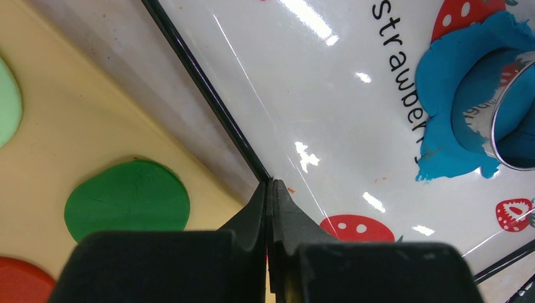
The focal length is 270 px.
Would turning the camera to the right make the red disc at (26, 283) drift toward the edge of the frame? yes
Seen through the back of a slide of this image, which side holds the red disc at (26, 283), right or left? right
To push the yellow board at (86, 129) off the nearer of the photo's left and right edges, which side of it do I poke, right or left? right
